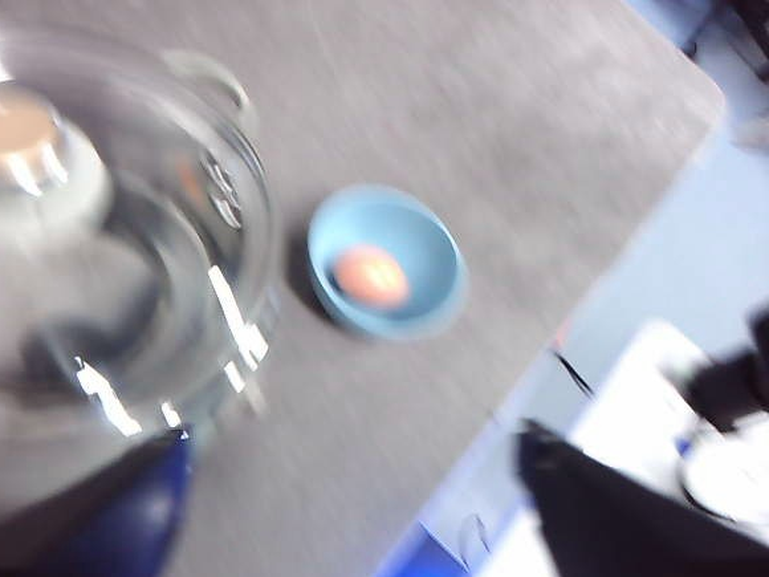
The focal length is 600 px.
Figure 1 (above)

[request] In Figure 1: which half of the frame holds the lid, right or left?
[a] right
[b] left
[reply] [b]
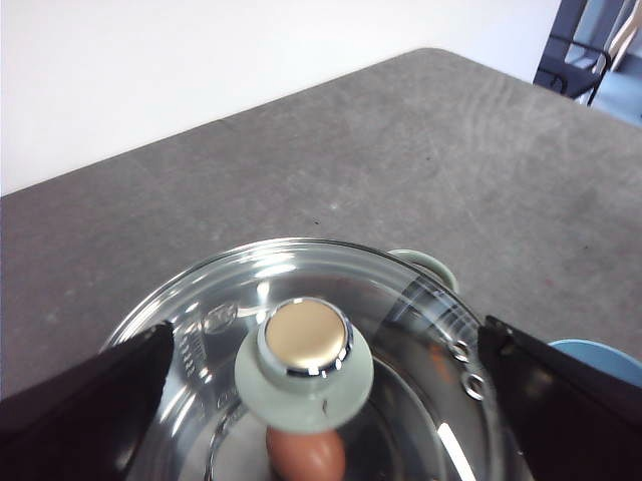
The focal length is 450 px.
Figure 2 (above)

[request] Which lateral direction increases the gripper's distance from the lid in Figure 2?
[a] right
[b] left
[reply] [b]
